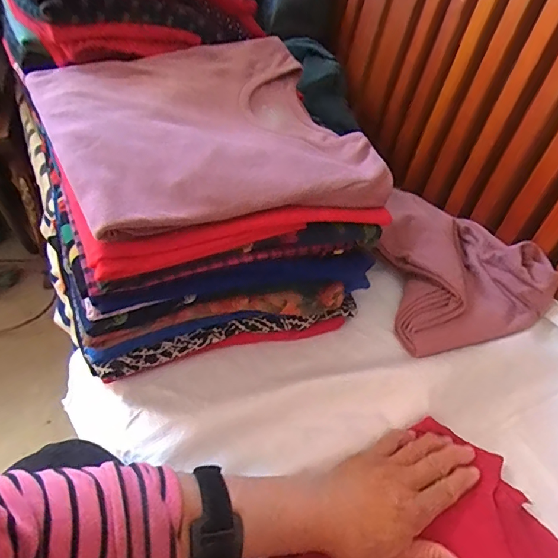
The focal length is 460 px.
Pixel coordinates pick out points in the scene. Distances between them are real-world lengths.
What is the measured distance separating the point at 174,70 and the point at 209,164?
0.707ft

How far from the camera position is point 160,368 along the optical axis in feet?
1.57

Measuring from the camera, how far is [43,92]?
1.593 feet

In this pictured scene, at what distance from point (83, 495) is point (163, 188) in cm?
23.5

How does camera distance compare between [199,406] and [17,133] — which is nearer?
[199,406]

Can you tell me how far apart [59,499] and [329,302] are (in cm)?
30.1

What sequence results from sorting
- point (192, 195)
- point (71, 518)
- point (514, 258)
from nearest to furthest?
point (71, 518) < point (192, 195) < point (514, 258)

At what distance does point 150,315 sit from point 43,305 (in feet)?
2.20

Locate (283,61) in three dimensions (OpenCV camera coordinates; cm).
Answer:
(0.6, -27.8, 59.2)

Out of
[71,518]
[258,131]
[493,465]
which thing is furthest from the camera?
[258,131]

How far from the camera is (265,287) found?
0.46 meters

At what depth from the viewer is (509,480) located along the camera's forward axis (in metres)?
0.42

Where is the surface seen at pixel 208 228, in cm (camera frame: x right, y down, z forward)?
(-6.0, -4.3, 39.4)

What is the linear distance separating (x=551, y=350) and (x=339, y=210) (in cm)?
29.9

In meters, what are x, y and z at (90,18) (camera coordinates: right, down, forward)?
(-0.211, -0.291, 0.519)

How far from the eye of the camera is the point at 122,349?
1.484 feet

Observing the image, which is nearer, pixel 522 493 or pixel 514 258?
pixel 522 493

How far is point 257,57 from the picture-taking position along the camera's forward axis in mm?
587

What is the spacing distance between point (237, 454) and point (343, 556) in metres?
0.13

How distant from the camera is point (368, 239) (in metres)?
0.49

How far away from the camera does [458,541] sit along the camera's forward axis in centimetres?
37.7

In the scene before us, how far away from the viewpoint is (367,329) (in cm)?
52.7

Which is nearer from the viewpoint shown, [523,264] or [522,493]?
[522,493]
